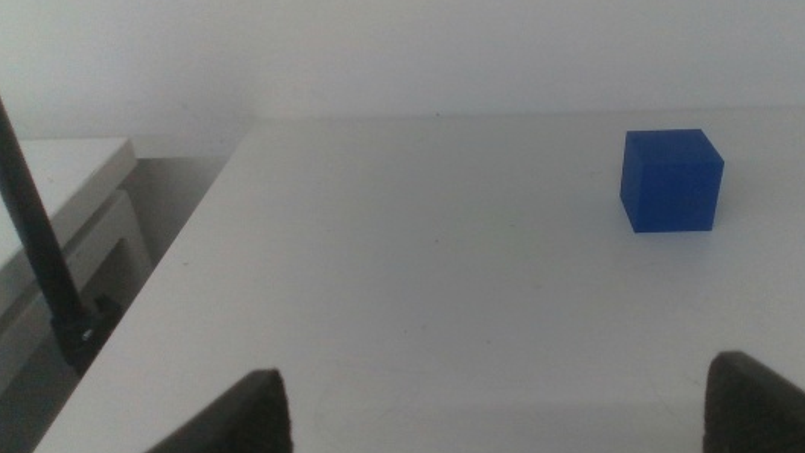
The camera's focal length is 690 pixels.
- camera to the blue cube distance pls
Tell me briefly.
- Looks like 437 millimeters.
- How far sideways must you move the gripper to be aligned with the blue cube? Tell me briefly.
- Close to 118 millimeters to the right.
